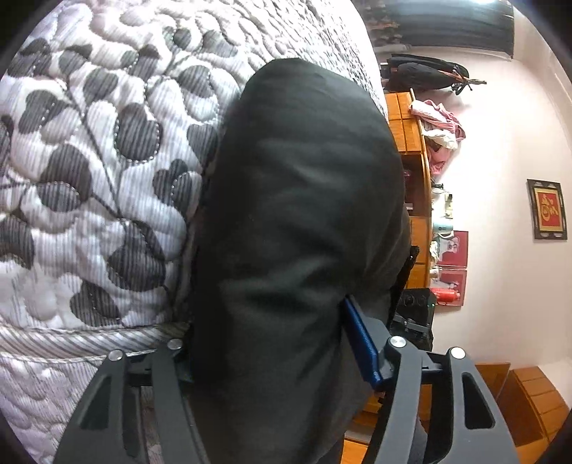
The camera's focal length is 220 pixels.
The 3D distance between the spot at (284, 206) and the spot at (246, 375) comes to 7.4 cm.
The z-distance from the camera to the spot at (246, 375) is 8.0 cm.
The spot at (185, 228) and the spot at (435, 368) are 15.5 cm apart.
Between the spot at (471, 234) and the spot at (284, 206), the greater distance from the camera belongs to the spot at (471, 234).
Between the spot at (435, 368) and the spot at (334, 323), the one that comes first in depth is the spot at (435, 368).
The Euclidean distance from the spot at (471, 234) to the spot at (339, 214) measures 249.0 cm.
From where the picture was taken, the spot at (339, 214) is about 9.9 cm away.
